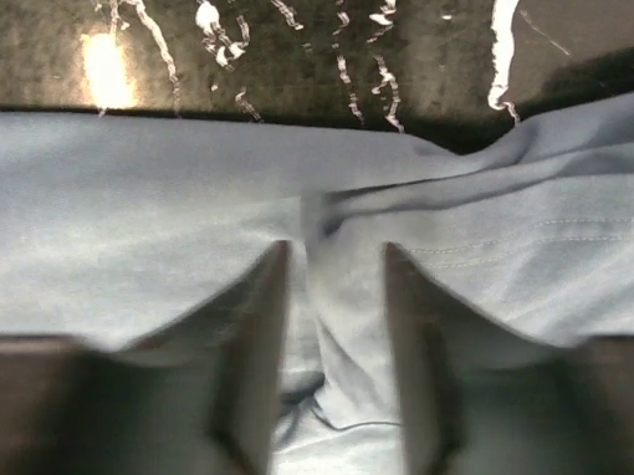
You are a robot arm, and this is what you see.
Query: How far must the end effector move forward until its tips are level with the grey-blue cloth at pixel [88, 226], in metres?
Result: Approx. 0.015 m
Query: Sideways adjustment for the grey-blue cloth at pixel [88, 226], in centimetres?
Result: 8.3 cm left
